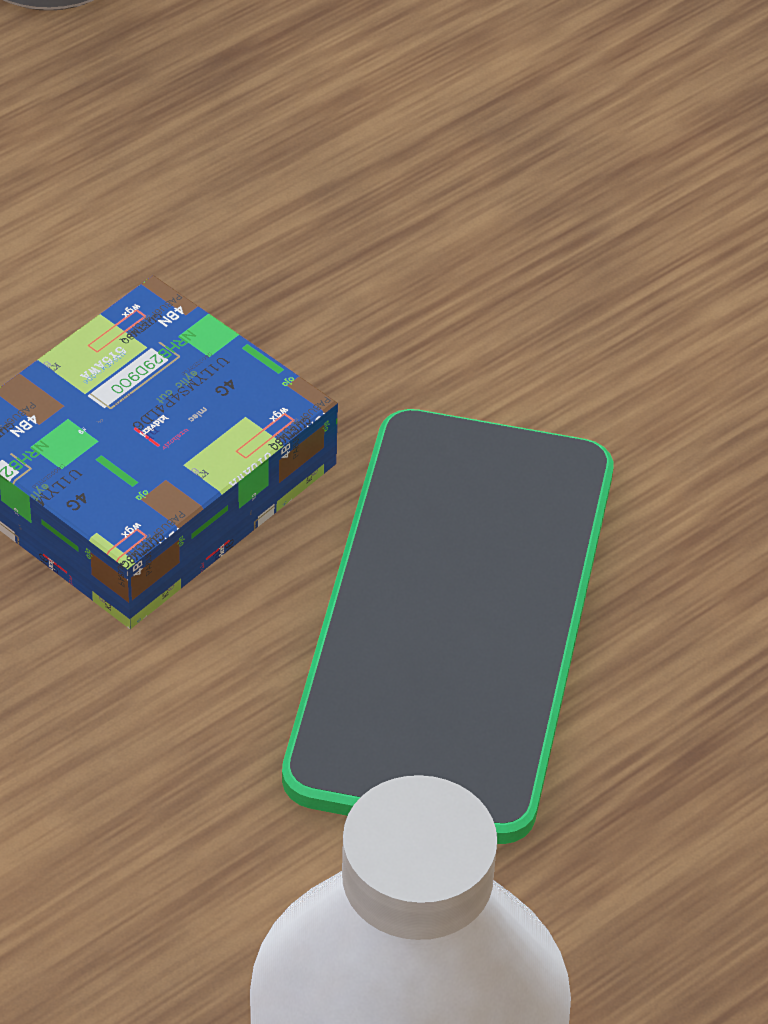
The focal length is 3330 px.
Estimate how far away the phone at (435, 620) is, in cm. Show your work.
Physical size ~ 6.8 cm
Edges: (331, 597), (572, 651)
Size in the image = sqrt((572 - 331)**2 + (651 - 597)**2) = 247 px
Depth = focal length * physical size / size in the image = 3330 * 6.8 / 247 = 91.7 cm
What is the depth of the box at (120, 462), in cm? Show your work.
Physical size ~ 8.8 cm
Edges: (19, 544), (261, 350)
Size in the image = sqrt((261 - 19)**2 + (544 - 350)**2) = 310 px
Depth = focal length * physical size / size in the image = 3330 * 8.8 / 310 = 94.5 cm
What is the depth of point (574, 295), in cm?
100.3
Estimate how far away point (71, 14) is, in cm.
108.0
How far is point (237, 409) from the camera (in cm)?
93.2
